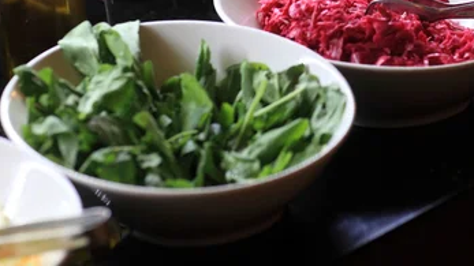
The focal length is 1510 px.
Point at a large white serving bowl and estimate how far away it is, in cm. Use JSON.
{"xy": [209, 201], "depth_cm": 121.5}
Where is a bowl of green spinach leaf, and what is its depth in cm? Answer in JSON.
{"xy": [182, 122], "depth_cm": 130.7}
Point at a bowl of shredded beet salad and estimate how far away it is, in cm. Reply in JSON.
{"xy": [376, 38], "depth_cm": 144.7}
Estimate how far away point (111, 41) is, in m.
1.356
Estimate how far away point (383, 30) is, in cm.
145.4
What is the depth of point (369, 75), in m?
1.386
